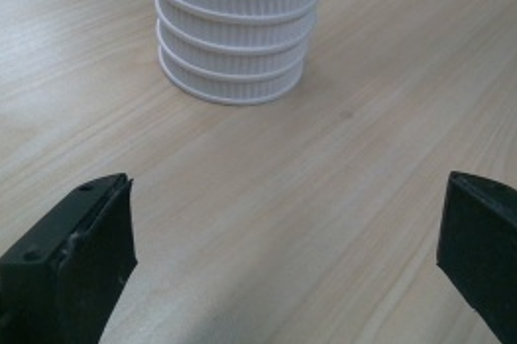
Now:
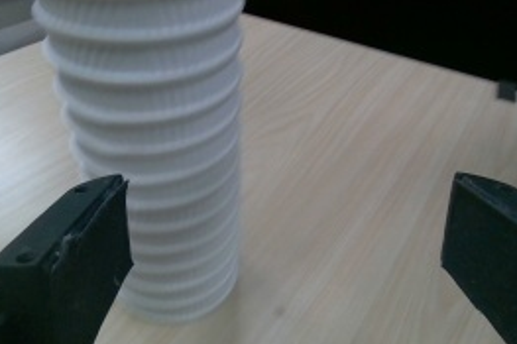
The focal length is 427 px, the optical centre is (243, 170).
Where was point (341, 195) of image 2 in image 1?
[424, 24]
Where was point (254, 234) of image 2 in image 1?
[323, 41]
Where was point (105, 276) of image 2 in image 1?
on the gripper
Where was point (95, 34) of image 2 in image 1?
out of view
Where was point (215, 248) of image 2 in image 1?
[295, 6]
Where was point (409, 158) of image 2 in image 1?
[507, 3]
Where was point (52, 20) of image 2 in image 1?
out of view
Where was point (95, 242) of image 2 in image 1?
on the gripper
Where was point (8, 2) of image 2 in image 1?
out of view
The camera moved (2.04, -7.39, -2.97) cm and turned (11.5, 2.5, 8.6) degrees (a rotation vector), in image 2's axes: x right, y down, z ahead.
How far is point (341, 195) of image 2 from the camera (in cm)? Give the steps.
In image 1: (424, 24)
Lens distortion: small
Corrected for the turn = (424, 24) rotated by (-11.5, -2.5, -8.6) degrees = (378, 94)
Parallax in y = 94 - 195 = -101 px
Pixels from centre = 94 - 170 = -76 px
Depth = (focal length * move down - pixels from centre * move ahead) / parallax = (427 * (-7.39) - (-76) * (-2.97)) / (-101) = (-3155.53 - 225.72) / (-101) = -3381.25 / (-101) = 33.5 cm
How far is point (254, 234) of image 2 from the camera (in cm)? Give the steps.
In image 1: (323, 41)
Lens distortion: small
Corrected for the turn = (323, 41) rotated by (-11.5, -2.5, -8.6) degrees = (288, 122)
Parallax in y = 122 - 234 = -112 px
Pixels from centre = 122 - 170 = -48 px
Depth = (focal length * move down - pixels from centre * move ahead) / parallax = (427 * (-7.39) - (-48) * (-2.97)) / (-112) = (-3155.53 - 142.56) / (-112) = -3298.09 / (-112) = 29.4 cm
